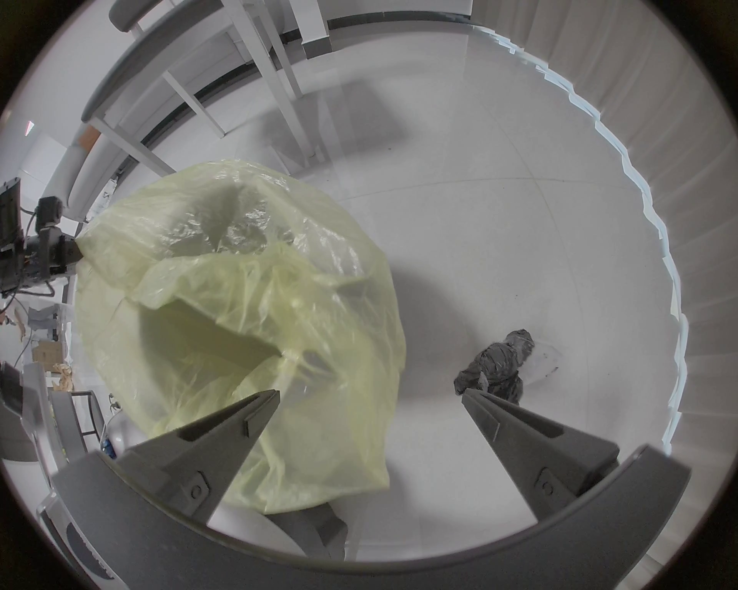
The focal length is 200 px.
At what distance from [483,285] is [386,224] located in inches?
8.45

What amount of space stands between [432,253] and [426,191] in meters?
0.139

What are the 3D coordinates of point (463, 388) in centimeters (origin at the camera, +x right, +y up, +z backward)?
(12.1, -11.9, -22.6)

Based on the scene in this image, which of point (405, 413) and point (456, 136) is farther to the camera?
point (456, 136)

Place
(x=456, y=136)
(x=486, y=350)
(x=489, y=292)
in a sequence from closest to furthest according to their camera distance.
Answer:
(x=486, y=350) < (x=489, y=292) < (x=456, y=136)

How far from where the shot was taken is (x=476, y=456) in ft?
0.922

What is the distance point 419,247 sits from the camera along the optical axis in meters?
0.358

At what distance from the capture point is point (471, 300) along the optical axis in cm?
33.0

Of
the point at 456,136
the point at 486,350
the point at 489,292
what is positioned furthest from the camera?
the point at 456,136

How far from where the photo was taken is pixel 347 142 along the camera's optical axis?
427mm

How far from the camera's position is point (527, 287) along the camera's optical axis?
31.9cm

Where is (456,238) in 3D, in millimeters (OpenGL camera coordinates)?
(166, 107, -352)

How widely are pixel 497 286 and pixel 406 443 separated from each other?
327 mm

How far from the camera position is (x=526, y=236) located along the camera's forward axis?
1.094 feet

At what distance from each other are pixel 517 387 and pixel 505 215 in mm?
330

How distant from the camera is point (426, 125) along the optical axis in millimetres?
410

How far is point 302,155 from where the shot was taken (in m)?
0.439

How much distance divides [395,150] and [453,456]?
65.1cm

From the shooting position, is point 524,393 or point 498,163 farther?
point 498,163

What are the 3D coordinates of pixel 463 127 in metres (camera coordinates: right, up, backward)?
(0.250, 0.439, -0.398)

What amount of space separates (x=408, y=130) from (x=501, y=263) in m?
0.394

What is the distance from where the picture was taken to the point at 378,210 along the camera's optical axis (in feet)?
1.249

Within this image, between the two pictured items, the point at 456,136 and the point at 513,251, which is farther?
the point at 456,136
